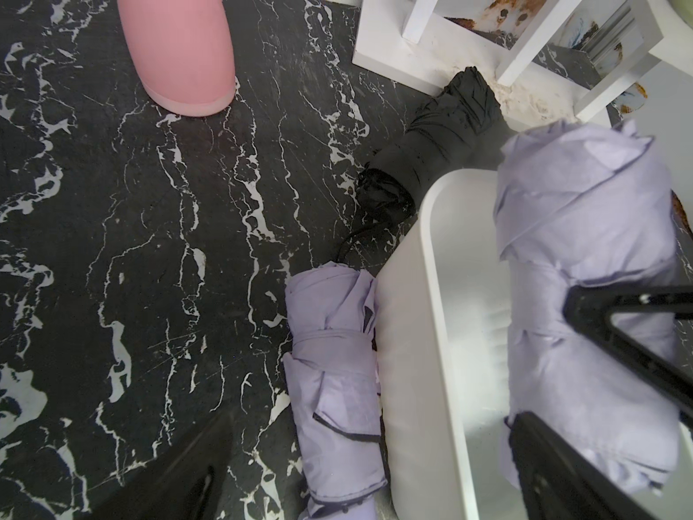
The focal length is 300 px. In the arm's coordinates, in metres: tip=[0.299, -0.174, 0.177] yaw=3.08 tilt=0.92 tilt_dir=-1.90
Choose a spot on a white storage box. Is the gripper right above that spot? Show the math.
White storage box: at (437, 473)
Going straight down, the gripper lands at: (318, 412)
Offset right in the image ≈ 0.053 m
Offset up in the image ≈ -0.025 m
Image right, in the arm's axes = (cos(yaw), sin(yaw)) = (cos(3.08), sin(3.08)) = (-0.998, 0.062)
Image up, in the arm's axes = (-sin(yaw), cos(yaw)) = (-0.062, -0.998)
Move = offset right × image right + offset up × image up = 0.053 × (-0.998, 0.062) + (-0.025) × (-0.062, -0.998) = (-0.051, 0.028) m
Goal = tip + move = (0.299, -0.174) + (-0.051, 0.028) = (0.248, -0.146) m
Distance to move = √((-0.051)² + 0.028²) = 0.058 m
Lined up (within 0.02 m)? 0.058 ≥ 0.02, so no
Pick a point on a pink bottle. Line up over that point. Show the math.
Pink bottle: at (177, 32)
Going straight down, the gripper lands at: (318, 412)
Offset right in the image ≈ -0.128 m
Offset up in the image ≈ 0.244 m
Image right, in the arm's axes = (cos(yaw), sin(yaw)) = (cos(3.08), sin(3.08)) = (-0.998, 0.062)
Image up, in the arm's axes = (-sin(yaw), cos(yaw)) = (-0.062, -0.998)
Move = offset right × image right + offset up × image up = -0.128 × (-0.998, 0.062) + 0.244 × (-0.062, -0.998) = (0.113, -0.251) m
Goal = tip + move = (0.299, -0.174) + (0.113, -0.251) = (0.412, -0.425) m
Distance to move = √(0.113² + (-0.251)²) = 0.275 m
Lined up before moving (within 0.02 m)? 0.275 ≥ 0.02, so no
